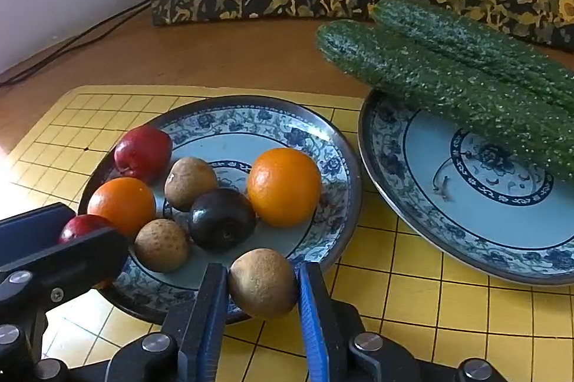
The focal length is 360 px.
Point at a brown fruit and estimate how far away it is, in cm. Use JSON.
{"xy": [263, 283], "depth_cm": 11.0}
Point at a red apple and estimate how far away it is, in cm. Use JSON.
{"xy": [144, 153], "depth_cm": 18.3}
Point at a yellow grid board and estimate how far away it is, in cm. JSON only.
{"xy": [471, 345], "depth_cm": 11.9}
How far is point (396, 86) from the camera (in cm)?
18.1
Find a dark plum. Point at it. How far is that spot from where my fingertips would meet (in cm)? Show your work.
Where the fingertips would meet: at (268, 279), depth ≈ 12.9 cm
Dark plum: at (221, 218), depth ≈ 15.1 cm
Ahead = object depth - fingertip depth = 15.1 - 12.9 = 2.2 cm
Right of the fingertips ≈ -1.9 cm
Down from the fingertips ≈ -2.0 cm
Distance = √(ahead² + right² + down²) = √(2.2² + (-1.9)² + (-2.0)²) = 3.5 cm
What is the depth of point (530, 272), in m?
0.12
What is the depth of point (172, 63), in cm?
32.3
